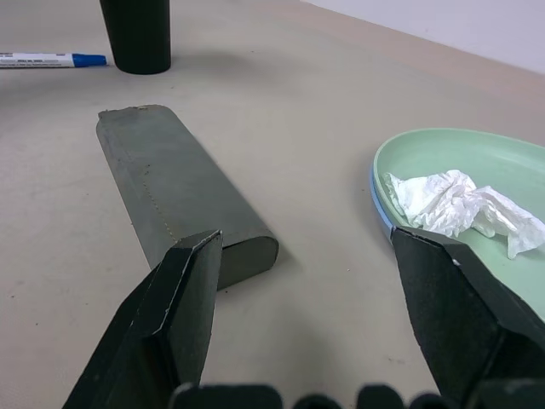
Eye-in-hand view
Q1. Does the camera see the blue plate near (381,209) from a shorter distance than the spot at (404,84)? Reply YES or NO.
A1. YES

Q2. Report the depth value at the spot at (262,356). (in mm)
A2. 140 mm

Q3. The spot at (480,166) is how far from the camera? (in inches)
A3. 10.1 in

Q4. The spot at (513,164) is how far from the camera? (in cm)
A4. 25.5 cm

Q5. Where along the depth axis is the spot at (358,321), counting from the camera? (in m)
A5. 0.157 m

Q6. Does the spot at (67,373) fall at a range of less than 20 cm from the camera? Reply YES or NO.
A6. YES

